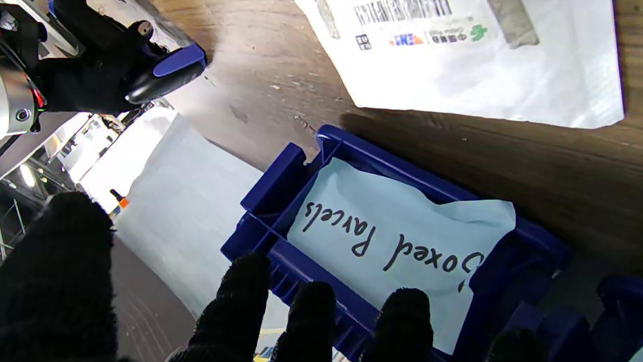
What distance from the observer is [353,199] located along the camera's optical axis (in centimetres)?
29.1

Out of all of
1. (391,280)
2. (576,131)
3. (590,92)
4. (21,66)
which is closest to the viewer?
(590,92)

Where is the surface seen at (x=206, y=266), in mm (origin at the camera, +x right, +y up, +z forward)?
(-241, -177, 760)

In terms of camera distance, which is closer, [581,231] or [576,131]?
[576,131]

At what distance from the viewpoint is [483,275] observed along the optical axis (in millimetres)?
234

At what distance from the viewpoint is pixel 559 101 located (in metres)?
0.15

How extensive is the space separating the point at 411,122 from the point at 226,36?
0.19 meters

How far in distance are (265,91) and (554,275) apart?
0.950 ft

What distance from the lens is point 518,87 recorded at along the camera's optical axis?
0.15 metres

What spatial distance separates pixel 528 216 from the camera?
0.25 metres

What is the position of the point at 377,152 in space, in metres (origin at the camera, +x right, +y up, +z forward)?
(0.041, 0.021, 0.287)

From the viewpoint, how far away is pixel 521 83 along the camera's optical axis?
151 millimetres

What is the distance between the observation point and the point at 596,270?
0.829ft

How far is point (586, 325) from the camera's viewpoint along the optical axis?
0.22 m

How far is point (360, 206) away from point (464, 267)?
3.27 inches

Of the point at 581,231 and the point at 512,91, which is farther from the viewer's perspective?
the point at 581,231

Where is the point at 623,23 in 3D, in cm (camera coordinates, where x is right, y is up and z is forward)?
(9.4, 4.9, 12.7)

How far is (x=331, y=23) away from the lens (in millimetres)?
193

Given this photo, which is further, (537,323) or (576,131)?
(537,323)

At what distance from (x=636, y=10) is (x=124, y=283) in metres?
0.91

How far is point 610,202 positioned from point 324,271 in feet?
0.53

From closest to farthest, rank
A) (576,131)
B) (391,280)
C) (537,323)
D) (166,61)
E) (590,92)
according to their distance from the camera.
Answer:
(590,92) < (576,131) < (537,323) < (391,280) < (166,61)

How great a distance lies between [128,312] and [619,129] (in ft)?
2.80
